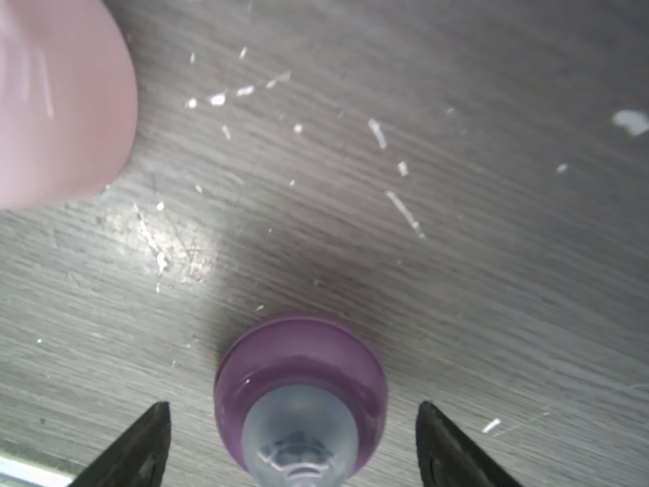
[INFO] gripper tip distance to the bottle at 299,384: 0.014 m
